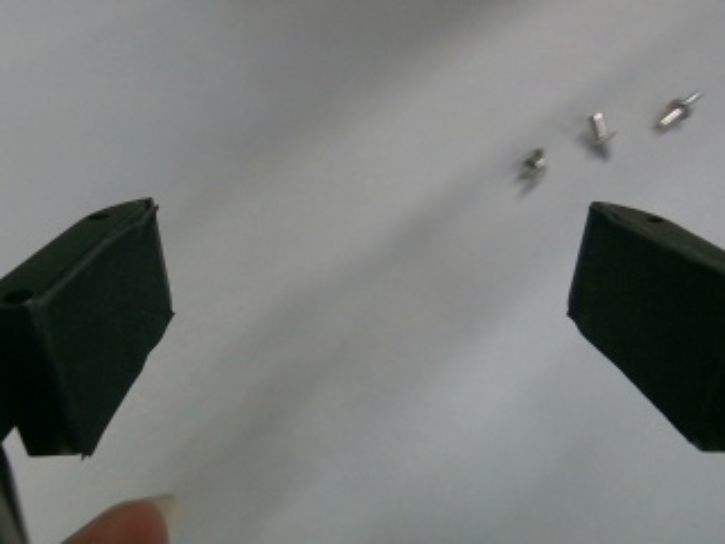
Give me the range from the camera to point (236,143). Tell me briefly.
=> About 0.188m.
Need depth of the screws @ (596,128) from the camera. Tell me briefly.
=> 0.197m from the camera.
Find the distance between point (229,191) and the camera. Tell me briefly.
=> It's roughly 0.180m from the lens.
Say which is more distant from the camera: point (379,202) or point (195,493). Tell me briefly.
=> Looks like point (379,202).
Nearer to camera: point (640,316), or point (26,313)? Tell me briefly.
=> It's point (26,313).
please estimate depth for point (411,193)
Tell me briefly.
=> I'd estimate 0.183m.
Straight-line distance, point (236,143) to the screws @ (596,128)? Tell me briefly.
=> 0.142m
